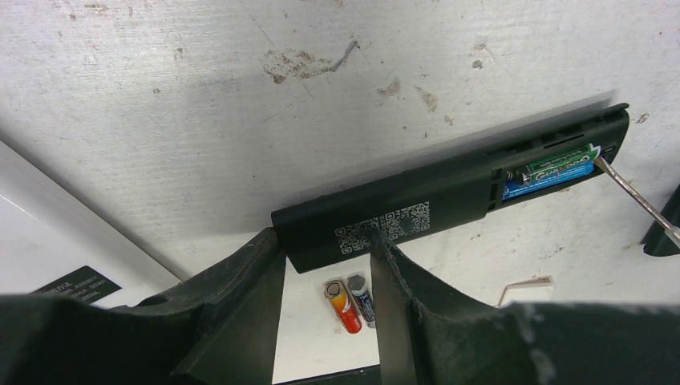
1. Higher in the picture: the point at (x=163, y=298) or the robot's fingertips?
the robot's fingertips
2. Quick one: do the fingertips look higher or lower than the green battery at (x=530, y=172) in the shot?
lower
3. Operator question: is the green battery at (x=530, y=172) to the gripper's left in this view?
no
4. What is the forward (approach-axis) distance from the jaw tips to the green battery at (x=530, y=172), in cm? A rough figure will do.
~2 cm
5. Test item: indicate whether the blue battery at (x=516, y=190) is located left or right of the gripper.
right
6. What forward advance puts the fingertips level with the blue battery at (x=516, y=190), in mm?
~16 mm
